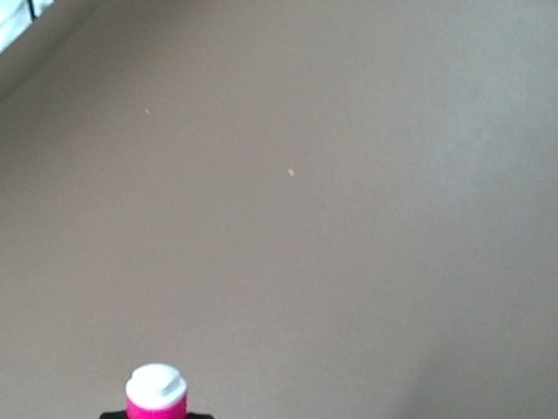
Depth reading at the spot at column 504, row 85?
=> about 44.2 cm
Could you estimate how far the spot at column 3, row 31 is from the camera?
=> about 55.5 cm
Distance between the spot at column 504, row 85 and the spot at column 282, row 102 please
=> about 15.5 cm
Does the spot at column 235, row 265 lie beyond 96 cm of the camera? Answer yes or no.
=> no
